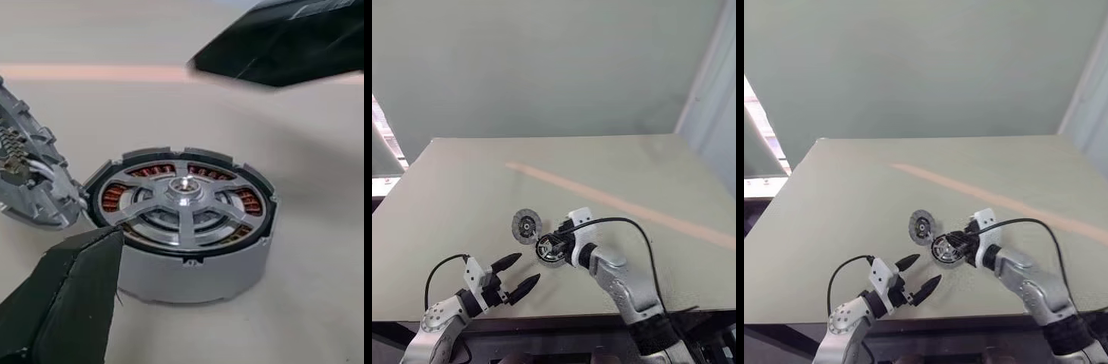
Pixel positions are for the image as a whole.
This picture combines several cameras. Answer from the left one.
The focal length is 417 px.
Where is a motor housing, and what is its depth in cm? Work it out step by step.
Pixel: (185, 248)
Edge pixels: (97, 225), (273, 225)
Size in pixels = 273 - 97 = 176 px
Real size: about 6.8 cm
Distance from the camera = focal length * real size / size in pixels = 417 * 6.8 / 176 = 16.1 cm
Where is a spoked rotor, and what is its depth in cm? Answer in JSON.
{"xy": [185, 196], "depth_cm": 16.8}
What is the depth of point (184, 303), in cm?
15.6
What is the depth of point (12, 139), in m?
0.145
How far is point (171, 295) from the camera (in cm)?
15.0
